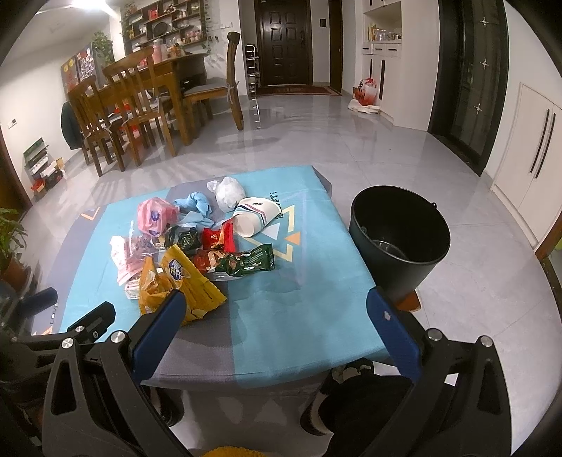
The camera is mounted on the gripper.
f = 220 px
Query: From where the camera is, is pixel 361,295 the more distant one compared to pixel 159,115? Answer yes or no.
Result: No
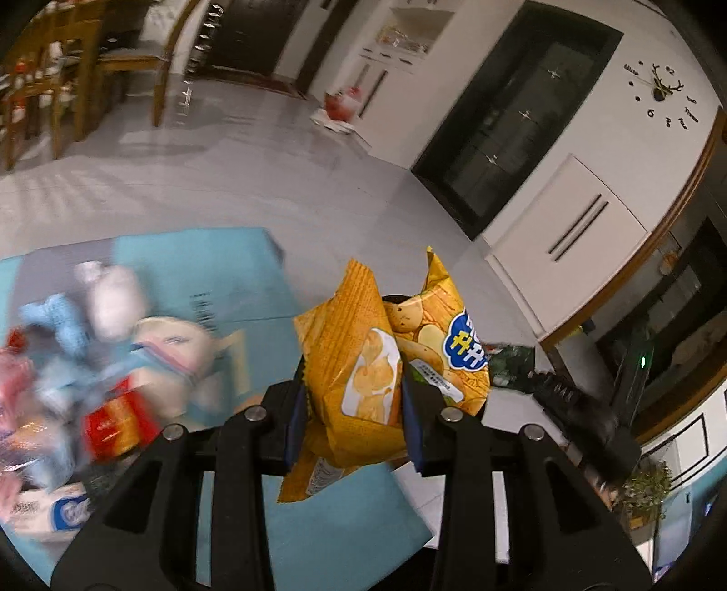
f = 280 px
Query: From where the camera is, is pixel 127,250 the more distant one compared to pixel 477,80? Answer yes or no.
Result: No
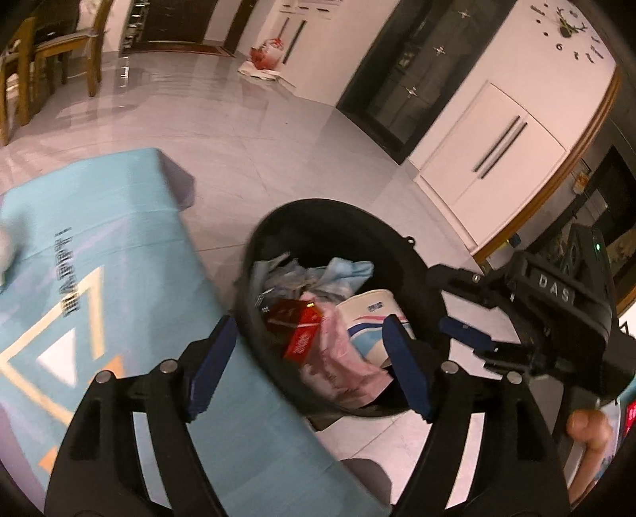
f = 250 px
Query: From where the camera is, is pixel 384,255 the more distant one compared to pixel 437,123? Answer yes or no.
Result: No
